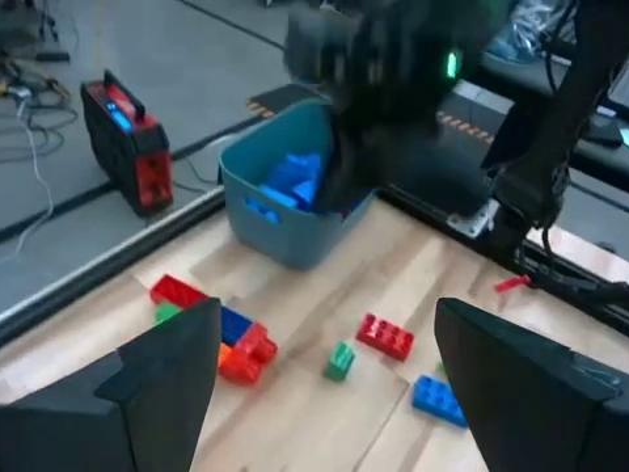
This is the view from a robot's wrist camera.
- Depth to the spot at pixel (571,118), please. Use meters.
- That's 0.500m.
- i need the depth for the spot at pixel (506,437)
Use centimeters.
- Its depth is about 7.9cm.
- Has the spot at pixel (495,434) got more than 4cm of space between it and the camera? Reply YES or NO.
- YES
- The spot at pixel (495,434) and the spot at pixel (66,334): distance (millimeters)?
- About 489mm, straight-line.
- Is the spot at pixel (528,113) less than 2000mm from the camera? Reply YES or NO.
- YES
